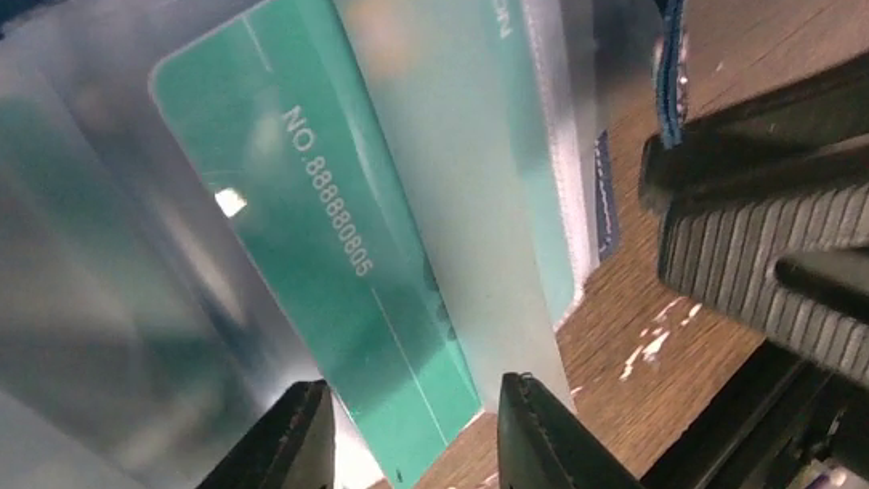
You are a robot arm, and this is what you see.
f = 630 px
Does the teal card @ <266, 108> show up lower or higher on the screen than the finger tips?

higher

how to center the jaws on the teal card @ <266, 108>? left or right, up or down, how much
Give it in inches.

left 0.7, then up 1.9

